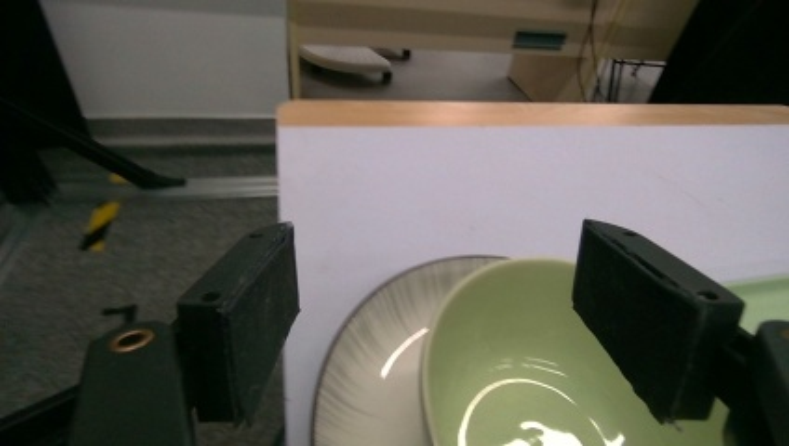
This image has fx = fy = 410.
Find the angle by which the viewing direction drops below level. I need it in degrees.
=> approx. 42 deg
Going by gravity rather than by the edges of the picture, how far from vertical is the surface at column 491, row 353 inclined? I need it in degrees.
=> approx. 21 deg
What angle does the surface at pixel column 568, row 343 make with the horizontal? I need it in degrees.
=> approx. 77 deg
